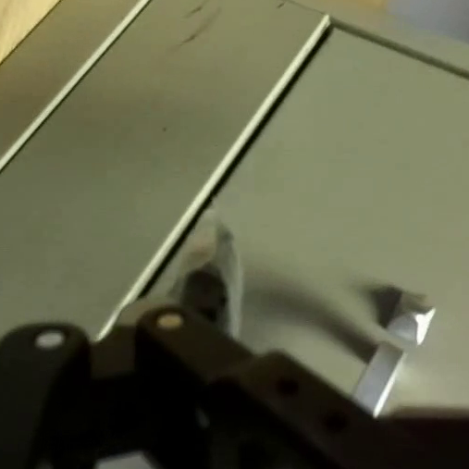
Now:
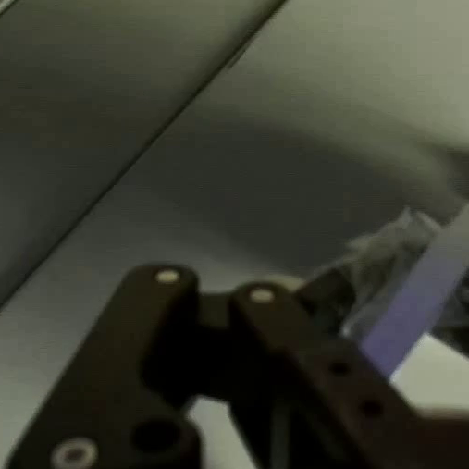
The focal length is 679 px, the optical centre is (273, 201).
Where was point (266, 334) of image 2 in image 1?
on the gripper
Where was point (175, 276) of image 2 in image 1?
moved
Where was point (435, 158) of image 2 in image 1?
[351, 288]
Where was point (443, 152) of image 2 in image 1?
[357, 282]
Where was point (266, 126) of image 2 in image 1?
hidden
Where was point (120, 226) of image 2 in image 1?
hidden
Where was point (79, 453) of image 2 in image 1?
on the gripper
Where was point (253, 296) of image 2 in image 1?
on the gripper
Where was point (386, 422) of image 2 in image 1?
on the gripper
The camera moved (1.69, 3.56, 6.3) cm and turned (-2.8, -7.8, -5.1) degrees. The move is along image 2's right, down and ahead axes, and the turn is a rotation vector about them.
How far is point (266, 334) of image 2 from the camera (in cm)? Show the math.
Same point in image 1: it moves with the camera, so can't triangulate
Depth: about 11.0 cm
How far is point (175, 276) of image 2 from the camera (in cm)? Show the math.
Same point in image 1: it moved, so can't triangulate
Depth: about 12.7 cm
